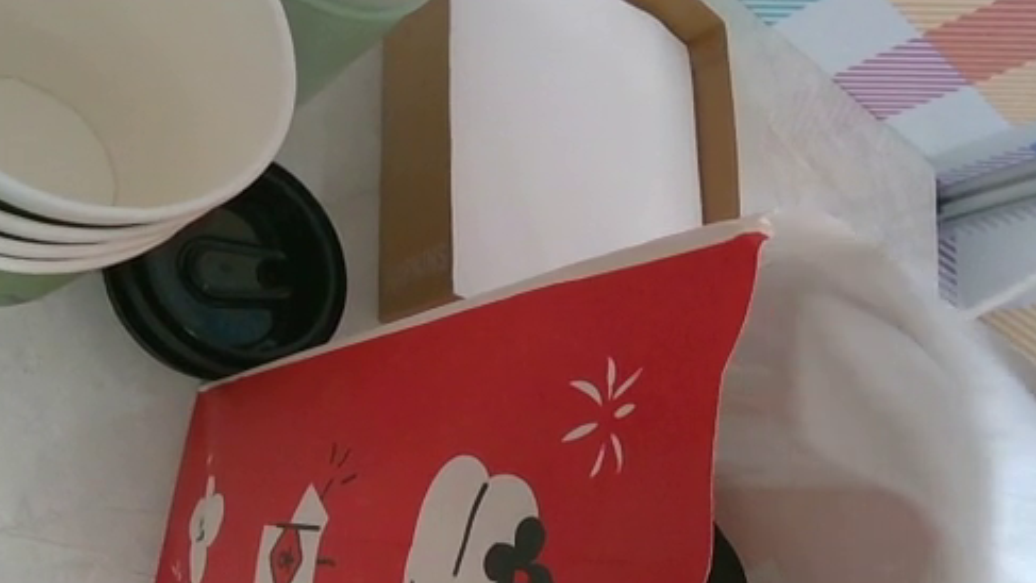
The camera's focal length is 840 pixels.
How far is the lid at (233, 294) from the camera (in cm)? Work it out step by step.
Real span ≈ 8.6 cm
Endpoints: (147, 349), (332, 232)
Span in pixels = √((332 − 147)² + (349 − 232)²) = 219 px
Distance = focal length × real span ÷ span in pixels = 840 × 8.6 ÷ 219 = 33.0 cm
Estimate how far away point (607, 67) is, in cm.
45.5
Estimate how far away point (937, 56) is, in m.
0.67
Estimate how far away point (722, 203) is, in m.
0.50
